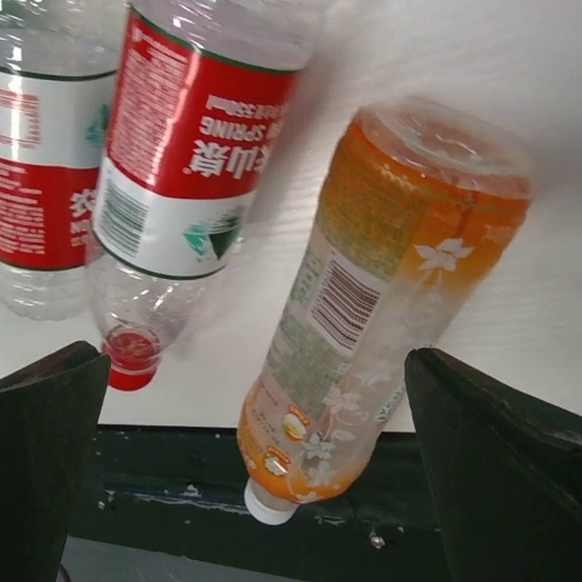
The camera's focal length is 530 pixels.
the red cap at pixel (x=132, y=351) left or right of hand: left
